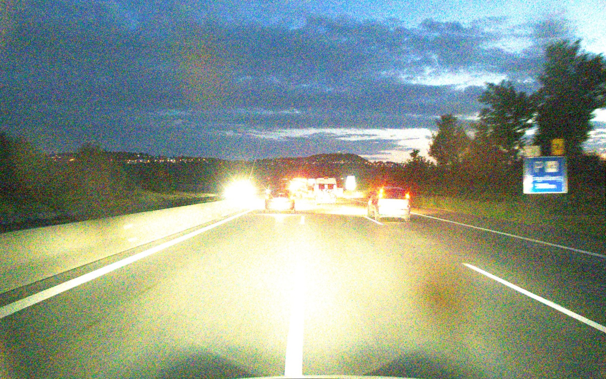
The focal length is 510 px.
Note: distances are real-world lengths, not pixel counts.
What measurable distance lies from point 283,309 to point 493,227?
16.5 m

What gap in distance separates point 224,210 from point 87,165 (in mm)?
48671

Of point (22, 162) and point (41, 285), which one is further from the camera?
point (22, 162)

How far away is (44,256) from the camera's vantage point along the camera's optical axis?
8525 mm

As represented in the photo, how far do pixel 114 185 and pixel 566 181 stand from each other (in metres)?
62.8

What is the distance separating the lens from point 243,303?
674cm

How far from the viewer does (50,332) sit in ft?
17.4

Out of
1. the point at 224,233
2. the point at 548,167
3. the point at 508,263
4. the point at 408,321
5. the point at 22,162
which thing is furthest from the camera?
the point at 22,162

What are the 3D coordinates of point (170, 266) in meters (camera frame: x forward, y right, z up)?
(9.78, -2.64, -1.47)

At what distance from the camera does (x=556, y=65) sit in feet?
114

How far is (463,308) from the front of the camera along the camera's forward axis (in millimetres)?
6614

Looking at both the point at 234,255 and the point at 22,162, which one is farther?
the point at 22,162

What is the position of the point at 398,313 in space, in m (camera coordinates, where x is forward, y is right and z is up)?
(6.38, 1.13, -1.51)

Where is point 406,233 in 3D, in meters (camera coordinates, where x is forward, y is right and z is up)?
(17.71, 3.44, -1.55)

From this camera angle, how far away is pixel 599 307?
6751mm

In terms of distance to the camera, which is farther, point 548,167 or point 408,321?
point 548,167

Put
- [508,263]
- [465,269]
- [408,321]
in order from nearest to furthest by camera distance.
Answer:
[408,321] < [465,269] < [508,263]

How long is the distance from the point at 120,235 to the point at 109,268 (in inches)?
109

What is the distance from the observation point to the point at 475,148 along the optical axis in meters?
47.3

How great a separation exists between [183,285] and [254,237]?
7878 mm

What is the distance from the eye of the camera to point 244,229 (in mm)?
18496

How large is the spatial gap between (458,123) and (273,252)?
53.2 m

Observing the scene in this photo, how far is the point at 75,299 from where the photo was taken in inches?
267
